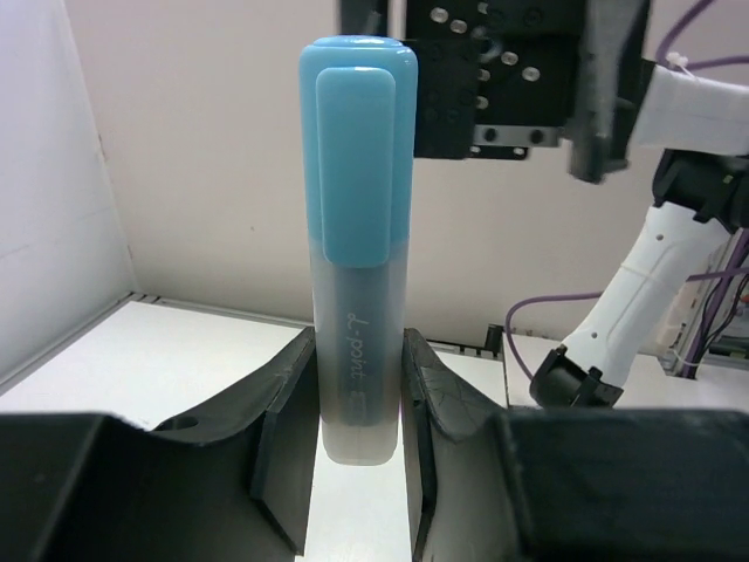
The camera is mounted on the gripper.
Prompt: At what distance from the camera does the blue cap seen at (357, 81) appear? I need it in millimetres.
Response: 85

Prompt: Tell me the width of the blue cap seen at (357, 81) in the real world. I need it in millimetres.
Response: 22

